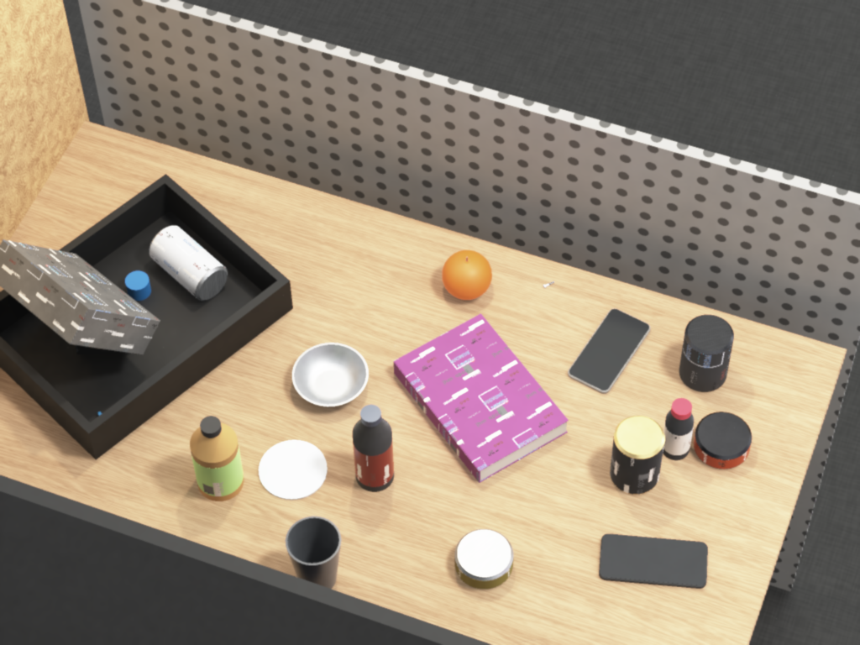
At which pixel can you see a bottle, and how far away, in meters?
(373,450), 3.048 meters

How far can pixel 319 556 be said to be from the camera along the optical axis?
306.4 centimetres

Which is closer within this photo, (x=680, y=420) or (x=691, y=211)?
(x=680, y=420)

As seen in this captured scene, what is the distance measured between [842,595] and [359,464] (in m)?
1.375

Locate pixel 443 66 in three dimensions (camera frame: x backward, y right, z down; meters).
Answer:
(-4.882, 0.032, -0.592)

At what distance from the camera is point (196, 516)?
10.251 ft

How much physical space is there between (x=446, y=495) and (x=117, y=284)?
0.654 m

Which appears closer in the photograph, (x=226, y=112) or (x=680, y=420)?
(x=680, y=420)

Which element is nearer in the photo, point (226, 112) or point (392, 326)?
point (392, 326)

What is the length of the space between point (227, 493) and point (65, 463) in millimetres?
258

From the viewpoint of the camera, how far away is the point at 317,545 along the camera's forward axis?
3.044 m

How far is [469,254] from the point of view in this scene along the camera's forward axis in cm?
330.8

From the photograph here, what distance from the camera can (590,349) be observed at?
3277 millimetres

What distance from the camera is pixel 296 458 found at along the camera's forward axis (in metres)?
3.175

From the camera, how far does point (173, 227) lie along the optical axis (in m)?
3.355

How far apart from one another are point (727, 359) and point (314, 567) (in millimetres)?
713

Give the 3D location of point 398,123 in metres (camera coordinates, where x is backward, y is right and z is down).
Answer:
(-3.390, -0.051, -0.320)

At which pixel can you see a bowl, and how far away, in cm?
(330, 374), 326.1 cm

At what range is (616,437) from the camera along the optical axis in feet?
10.060
